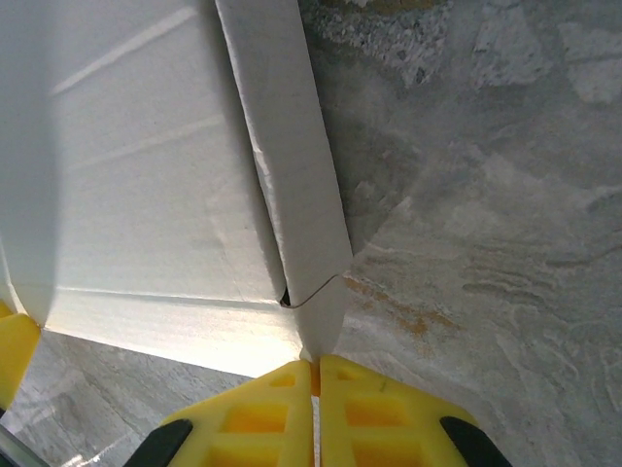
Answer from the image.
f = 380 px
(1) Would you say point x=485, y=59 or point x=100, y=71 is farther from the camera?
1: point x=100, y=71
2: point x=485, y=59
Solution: 1
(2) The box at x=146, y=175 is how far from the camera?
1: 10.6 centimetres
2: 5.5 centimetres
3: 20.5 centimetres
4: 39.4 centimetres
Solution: 1
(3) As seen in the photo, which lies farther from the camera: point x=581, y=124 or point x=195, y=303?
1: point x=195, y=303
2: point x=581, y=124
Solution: 1
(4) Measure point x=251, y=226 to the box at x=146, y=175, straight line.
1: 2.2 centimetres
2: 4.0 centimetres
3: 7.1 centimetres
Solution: 2
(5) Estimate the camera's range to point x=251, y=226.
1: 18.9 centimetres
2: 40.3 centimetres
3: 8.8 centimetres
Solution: 3
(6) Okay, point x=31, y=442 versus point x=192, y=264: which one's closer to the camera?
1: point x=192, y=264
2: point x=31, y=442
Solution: 1
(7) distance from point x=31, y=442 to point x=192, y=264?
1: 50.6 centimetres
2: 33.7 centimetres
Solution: 2
